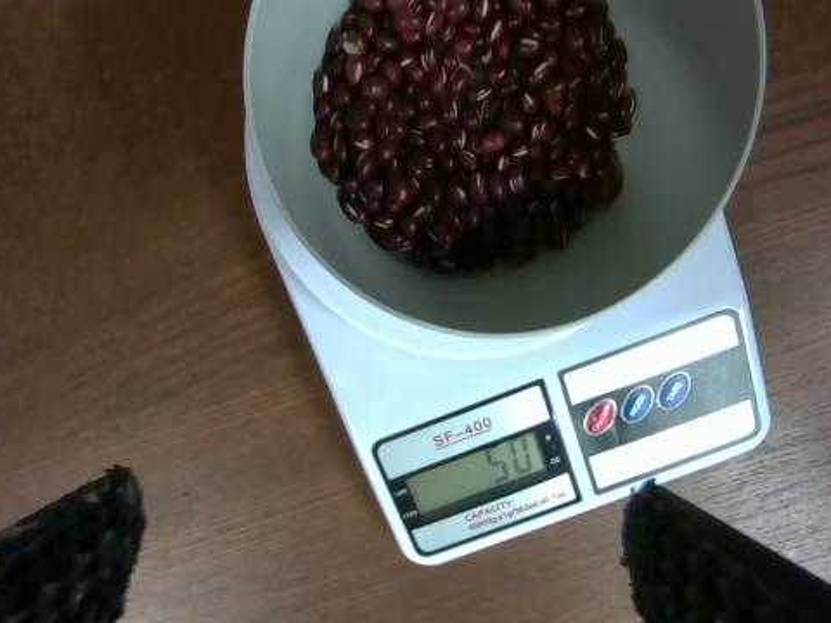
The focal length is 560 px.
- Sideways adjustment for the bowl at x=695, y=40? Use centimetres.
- 7.7 cm right
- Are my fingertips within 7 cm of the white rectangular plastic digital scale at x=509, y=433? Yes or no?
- no
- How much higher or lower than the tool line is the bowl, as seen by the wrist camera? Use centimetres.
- 7.2 cm up
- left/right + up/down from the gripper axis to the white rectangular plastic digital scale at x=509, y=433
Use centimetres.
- 4.4 cm right and 6.1 cm down
